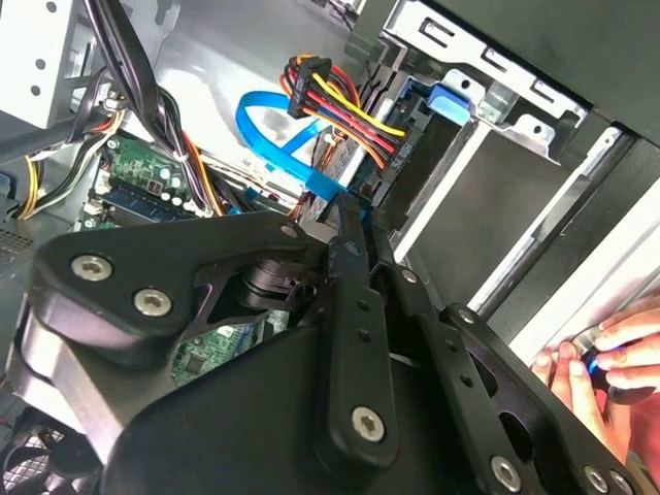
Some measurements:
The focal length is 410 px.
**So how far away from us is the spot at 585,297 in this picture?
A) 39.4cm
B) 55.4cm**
A) 39.4cm

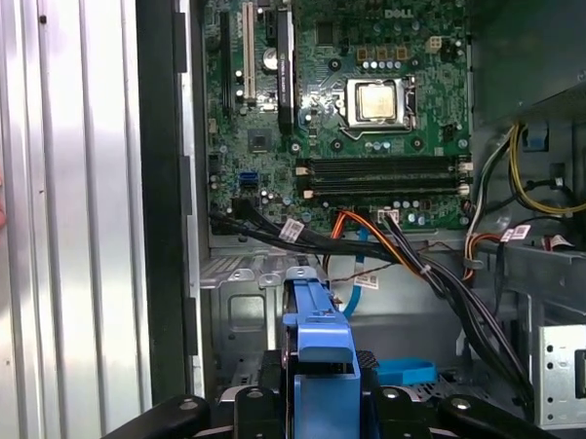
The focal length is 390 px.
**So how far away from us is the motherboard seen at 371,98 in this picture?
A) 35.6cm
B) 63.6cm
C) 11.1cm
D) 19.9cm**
A) 35.6cm

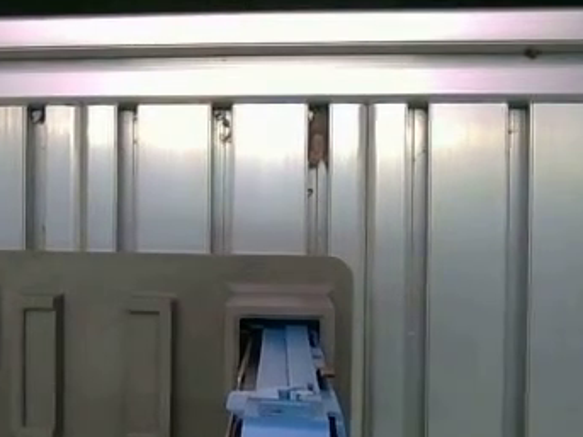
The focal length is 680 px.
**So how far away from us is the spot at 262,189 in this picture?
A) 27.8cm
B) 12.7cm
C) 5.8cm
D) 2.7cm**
A) 27.8cm

